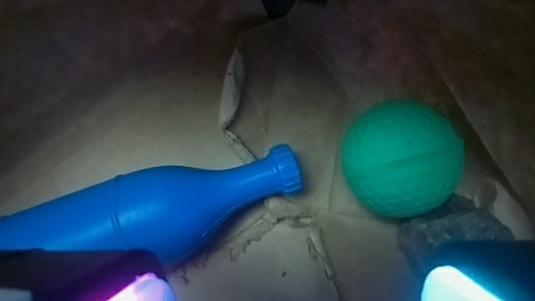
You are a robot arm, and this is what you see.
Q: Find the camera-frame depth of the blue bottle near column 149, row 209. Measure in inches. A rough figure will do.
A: 4 inches
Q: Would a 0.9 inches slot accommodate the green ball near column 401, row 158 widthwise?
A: nope
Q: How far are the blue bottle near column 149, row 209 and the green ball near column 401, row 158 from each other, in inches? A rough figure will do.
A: 3 inches
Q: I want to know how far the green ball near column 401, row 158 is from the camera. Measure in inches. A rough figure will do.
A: 4 inches
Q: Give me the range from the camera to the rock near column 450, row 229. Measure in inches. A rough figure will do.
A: 4 inches
